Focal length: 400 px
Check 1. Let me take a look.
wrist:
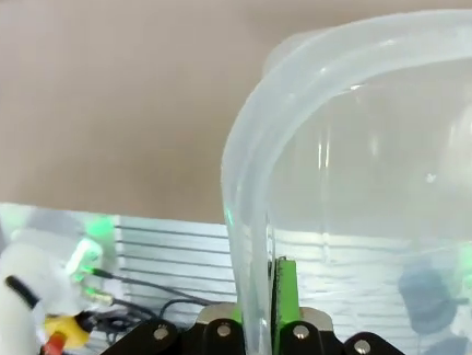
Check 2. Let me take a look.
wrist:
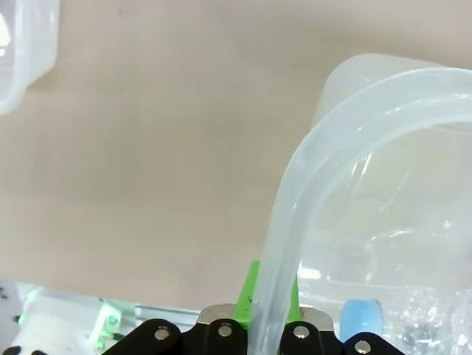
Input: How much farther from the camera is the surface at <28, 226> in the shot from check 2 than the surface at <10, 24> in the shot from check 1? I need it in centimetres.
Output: 7 centimeters
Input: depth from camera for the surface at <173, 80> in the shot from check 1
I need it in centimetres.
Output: ~39 centimeters
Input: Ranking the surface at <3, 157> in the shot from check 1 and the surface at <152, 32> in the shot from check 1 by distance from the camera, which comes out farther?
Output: the surface at <3, 157> in the shot from check 1
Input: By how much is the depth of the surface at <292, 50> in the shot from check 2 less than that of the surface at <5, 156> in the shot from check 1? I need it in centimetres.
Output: 10 centimeters
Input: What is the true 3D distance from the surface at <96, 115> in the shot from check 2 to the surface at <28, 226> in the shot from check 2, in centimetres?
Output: ~18 centimeters
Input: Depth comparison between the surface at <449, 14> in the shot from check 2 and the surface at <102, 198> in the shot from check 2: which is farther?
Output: the surface at <102, 198> in the shot from check 2
